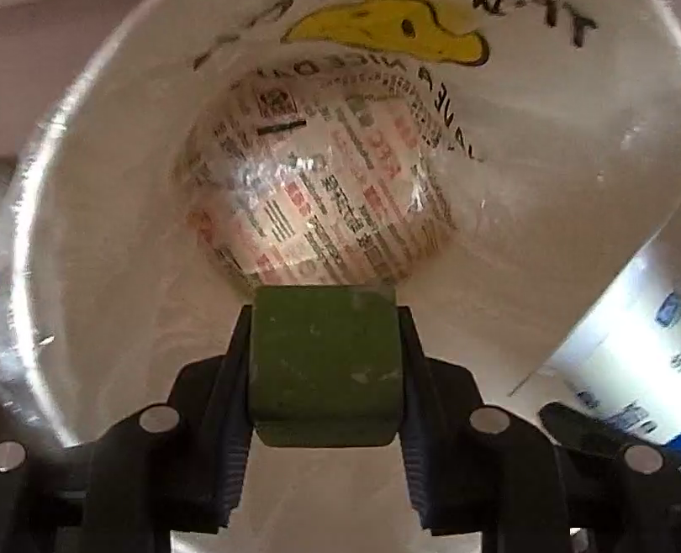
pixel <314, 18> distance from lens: 220 millimetres.
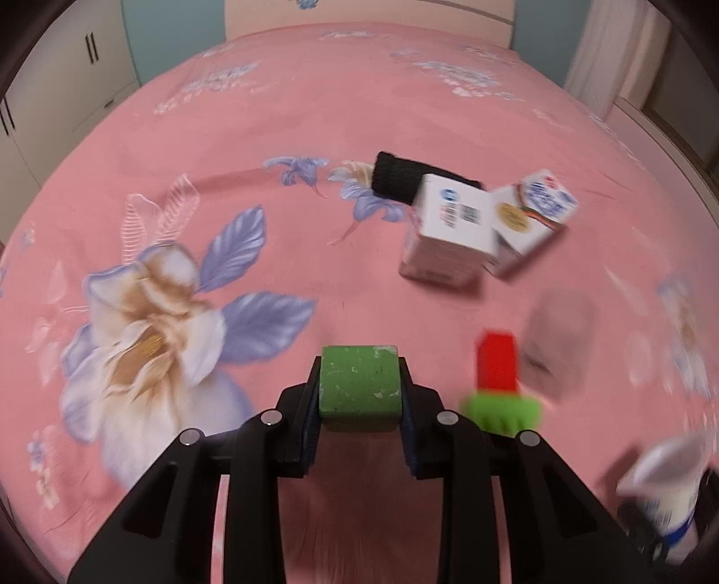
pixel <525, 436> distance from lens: 64 millimetres.
